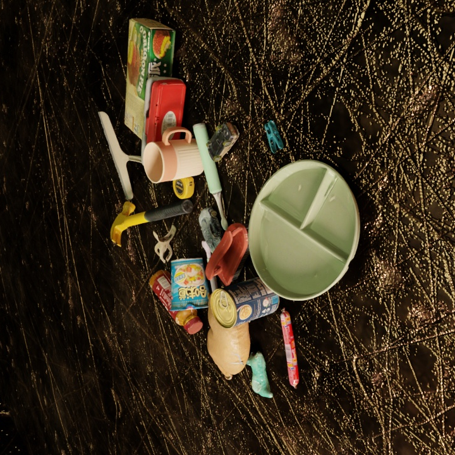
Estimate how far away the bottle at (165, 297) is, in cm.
136.3
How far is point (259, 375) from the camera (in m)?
1.160
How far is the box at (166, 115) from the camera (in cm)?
123.8
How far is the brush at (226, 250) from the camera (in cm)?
113.8
